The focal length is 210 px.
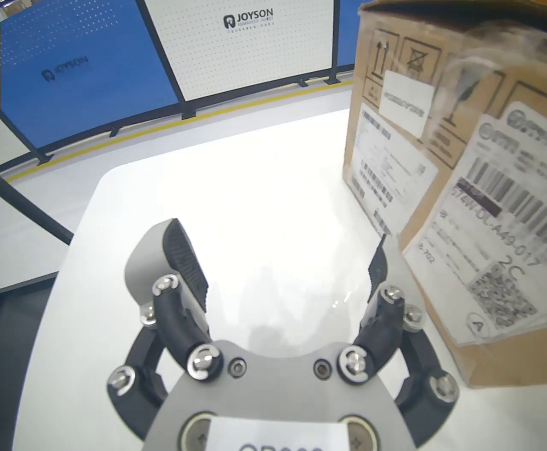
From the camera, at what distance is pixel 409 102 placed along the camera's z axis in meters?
0.12

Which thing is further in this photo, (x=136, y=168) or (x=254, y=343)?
(x=136, y=168)

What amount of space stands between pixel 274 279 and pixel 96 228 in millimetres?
256

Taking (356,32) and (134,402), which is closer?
(134,402)

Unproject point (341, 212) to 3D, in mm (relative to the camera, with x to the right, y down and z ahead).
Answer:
(71, -15, 231)

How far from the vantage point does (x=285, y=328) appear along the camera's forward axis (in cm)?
16.6

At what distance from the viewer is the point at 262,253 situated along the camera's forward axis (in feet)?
0.69

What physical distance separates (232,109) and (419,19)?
2108mm

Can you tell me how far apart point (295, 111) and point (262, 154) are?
1.69m

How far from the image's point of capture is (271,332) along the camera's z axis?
16.5 centimetres

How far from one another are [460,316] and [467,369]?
0.126 feet

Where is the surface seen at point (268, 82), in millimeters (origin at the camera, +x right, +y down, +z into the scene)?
(-104, -1380, 1926)

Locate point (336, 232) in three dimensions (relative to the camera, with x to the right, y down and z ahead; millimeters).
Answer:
(60, 8, 216)

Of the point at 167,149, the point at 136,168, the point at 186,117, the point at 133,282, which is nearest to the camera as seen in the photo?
the point at 133,282

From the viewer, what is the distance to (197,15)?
142.8 cm

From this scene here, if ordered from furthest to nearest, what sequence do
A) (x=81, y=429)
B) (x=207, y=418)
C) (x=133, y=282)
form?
(x=81, y=429) > (x=133, y=282) > (x=207, y=418)

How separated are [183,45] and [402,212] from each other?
7.119ft

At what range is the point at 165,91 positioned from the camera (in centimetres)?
174.2

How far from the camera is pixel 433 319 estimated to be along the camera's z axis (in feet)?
0.49

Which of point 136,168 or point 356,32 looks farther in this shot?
point 356,32

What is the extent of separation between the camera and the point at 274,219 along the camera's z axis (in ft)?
0.78

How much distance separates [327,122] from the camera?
1.149ft

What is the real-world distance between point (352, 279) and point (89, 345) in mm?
247
